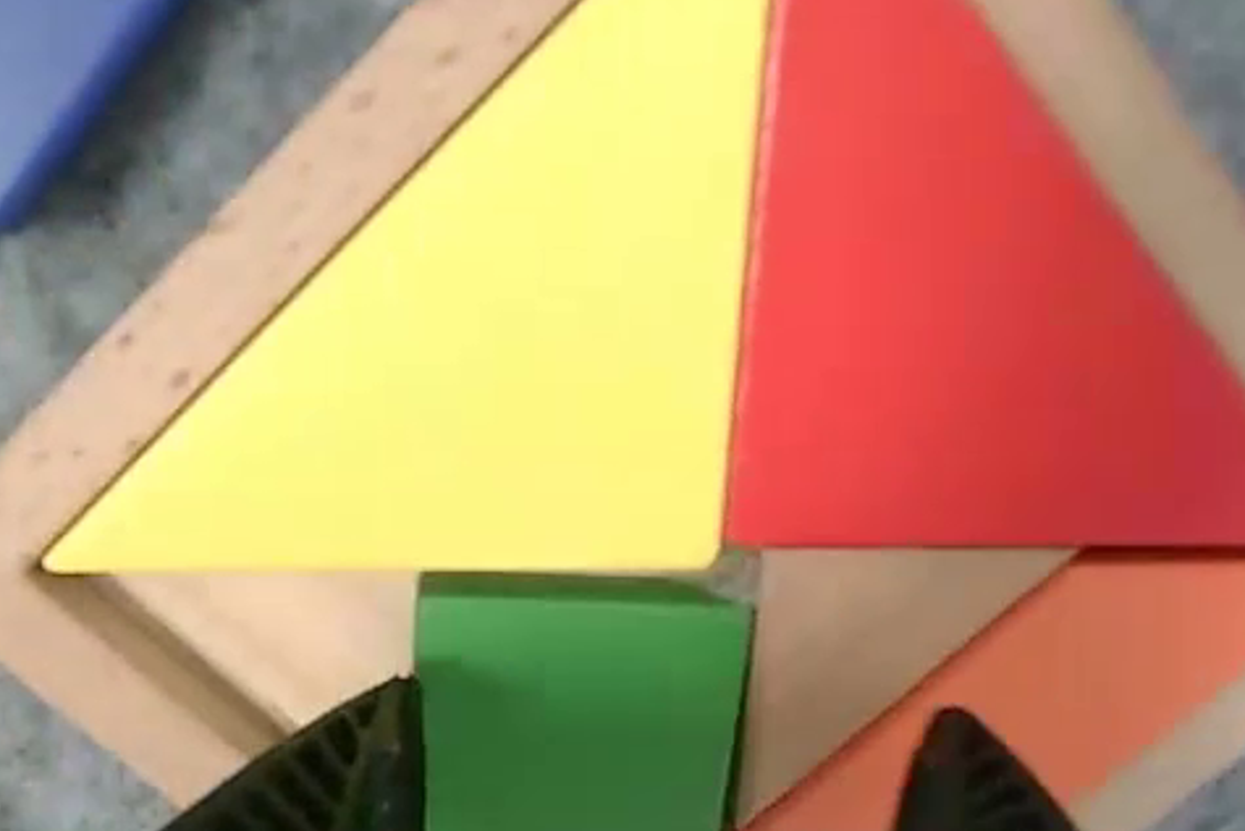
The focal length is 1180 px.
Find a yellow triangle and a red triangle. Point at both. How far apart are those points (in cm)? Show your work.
Yellow triangle: at (494, 384), depth ≈ 12.4 cm
Red triangle: at (978, 365), depth ≈ 12.7 cm
Difference across the image ≈ 5.2 cm
Depth difference = 12.7 - 12.4 = 0.3 cm
Straight-line distance = √(difference across the image² + depth difference²) = √(5.2² + 0.3²) = 5.2 cm
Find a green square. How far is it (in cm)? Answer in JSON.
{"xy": [583, 698], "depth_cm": 13.3}
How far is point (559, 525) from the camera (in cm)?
12.9
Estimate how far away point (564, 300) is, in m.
0.122
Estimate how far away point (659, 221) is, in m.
0.120
